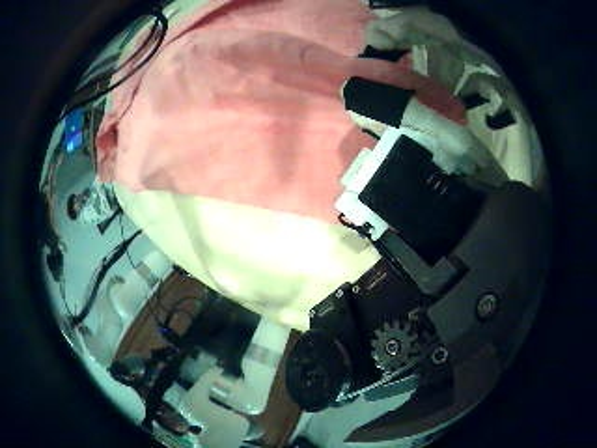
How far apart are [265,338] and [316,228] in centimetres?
35.8

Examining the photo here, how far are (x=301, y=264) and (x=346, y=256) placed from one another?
0.05m

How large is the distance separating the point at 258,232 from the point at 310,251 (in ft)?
0.19

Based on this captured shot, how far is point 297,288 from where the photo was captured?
188mm

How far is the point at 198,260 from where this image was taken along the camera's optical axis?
25.2 cm

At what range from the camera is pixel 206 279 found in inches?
12.10

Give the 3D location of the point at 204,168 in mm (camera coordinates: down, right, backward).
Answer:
(-51, -88, -119)

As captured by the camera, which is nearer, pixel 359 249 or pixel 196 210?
pixel 359 249

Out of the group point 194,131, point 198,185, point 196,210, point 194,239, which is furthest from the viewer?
point 194,239

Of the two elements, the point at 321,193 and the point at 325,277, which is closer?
the point at 321,193

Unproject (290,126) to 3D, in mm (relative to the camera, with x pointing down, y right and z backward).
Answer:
(-60, -2, -80)

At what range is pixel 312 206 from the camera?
0.361 ft

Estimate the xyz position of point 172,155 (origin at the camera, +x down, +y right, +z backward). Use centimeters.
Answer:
(-7.3, -13.7, -11.8)

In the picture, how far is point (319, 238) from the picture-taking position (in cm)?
12.5

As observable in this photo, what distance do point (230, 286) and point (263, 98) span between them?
323mm

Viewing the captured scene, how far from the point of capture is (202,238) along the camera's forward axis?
19.4cm

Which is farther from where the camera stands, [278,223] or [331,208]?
[278,223]

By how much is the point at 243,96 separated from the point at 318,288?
0.21 m

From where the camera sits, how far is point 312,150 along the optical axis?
0.09 m

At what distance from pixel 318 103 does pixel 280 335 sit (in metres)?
0.45

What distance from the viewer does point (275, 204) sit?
0.392 ft

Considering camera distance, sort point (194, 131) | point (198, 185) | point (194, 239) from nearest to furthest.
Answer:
point (194, 131)
point (198, 185)
point (194, 239)

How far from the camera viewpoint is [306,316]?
0.799ft
